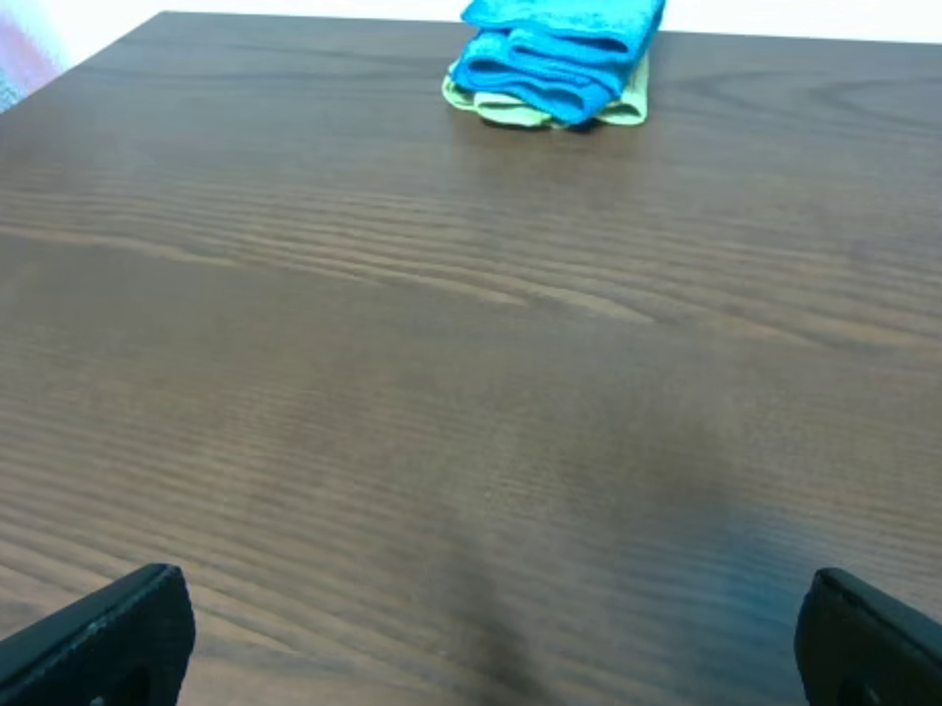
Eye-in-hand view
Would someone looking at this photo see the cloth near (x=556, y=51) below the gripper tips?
Nope.
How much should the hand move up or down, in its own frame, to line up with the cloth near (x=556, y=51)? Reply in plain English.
For the arm to point straight at the cloth near (x=556, y=51), its up/down shift in the end effector's frame is 6.8 cm up.
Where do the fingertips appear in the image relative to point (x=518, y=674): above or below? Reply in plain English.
In the image, the fingertips are above point (x=518, y=674).
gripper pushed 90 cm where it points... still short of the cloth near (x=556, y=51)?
nope
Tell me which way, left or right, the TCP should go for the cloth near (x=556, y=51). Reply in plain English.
Aligning the TCP with the cloth near (x=556, y=51) requires a shift to the right.
